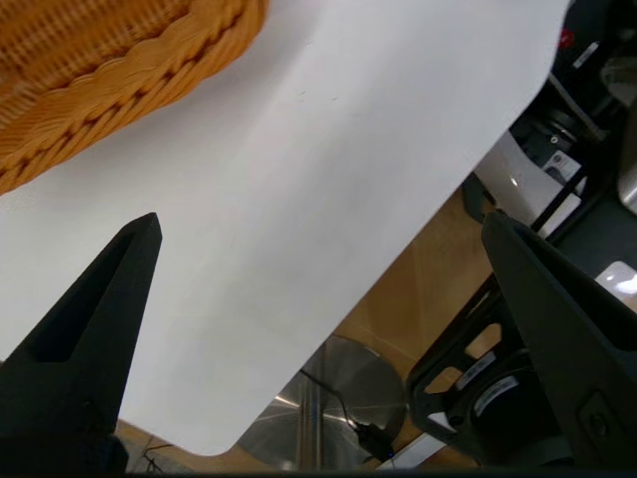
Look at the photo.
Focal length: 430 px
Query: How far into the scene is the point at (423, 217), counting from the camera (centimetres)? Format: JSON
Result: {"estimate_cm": 28.7}
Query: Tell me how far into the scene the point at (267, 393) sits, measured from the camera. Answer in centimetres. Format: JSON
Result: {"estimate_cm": 34.8}
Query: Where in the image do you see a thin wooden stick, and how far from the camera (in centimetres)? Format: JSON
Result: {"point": null, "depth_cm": null}
